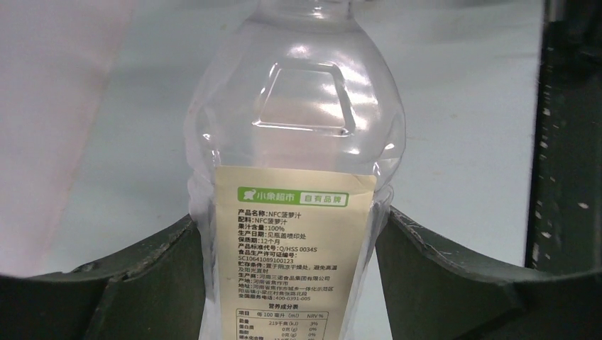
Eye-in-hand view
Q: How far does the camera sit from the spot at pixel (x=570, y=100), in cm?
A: About 28.1 cm
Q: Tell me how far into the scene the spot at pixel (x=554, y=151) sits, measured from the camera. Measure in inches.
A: About 10.9 in
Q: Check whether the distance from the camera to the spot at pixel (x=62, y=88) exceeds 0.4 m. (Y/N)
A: Y
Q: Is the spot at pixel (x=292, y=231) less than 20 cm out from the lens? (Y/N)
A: Y
